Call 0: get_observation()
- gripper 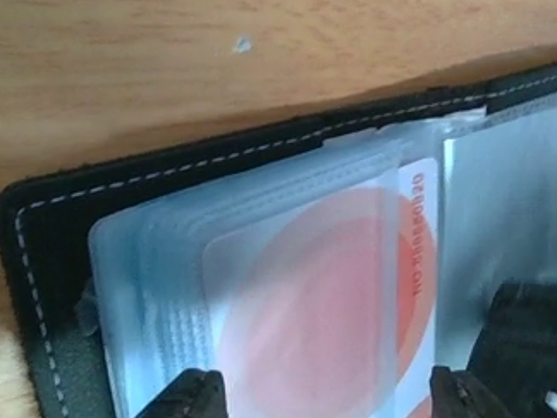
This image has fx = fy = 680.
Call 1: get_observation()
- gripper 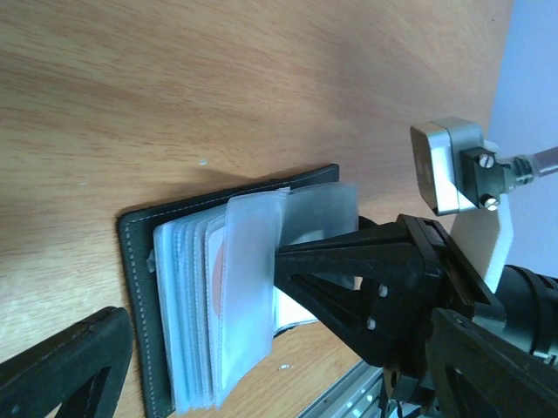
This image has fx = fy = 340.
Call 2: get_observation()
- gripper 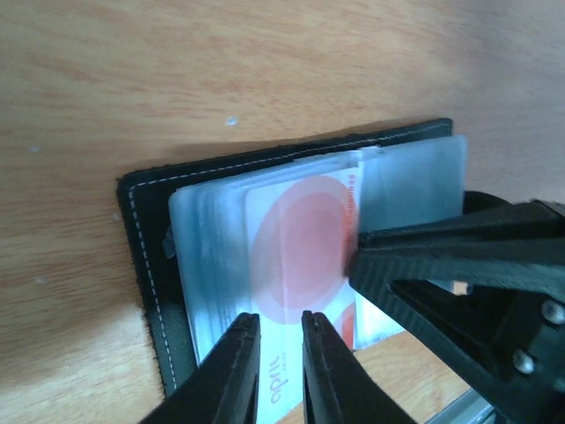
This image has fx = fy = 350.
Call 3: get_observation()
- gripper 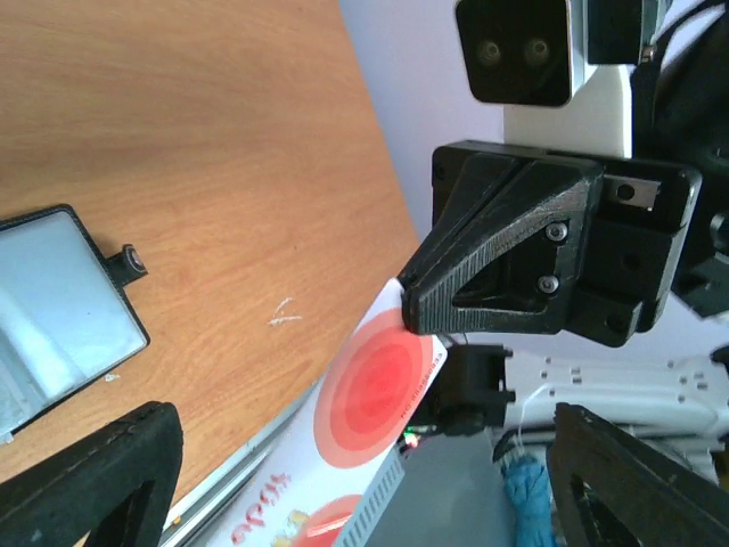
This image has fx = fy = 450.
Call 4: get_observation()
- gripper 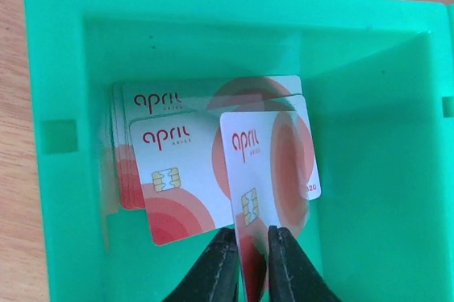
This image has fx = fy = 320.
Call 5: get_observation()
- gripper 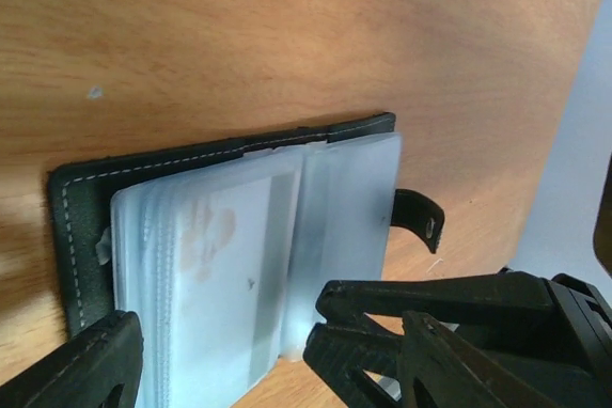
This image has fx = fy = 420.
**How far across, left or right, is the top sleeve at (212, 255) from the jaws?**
Left 0.017 meters

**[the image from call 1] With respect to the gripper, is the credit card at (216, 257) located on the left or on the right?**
Left

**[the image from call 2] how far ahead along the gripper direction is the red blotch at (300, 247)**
0.029 meters

